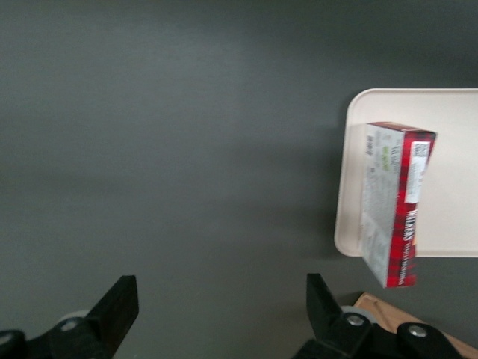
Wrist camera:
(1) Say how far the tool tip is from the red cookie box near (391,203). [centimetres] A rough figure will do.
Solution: About 27cm
